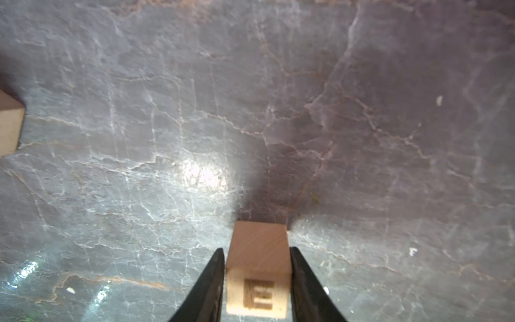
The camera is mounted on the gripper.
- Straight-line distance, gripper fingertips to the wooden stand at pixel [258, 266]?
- around 16 millimeters
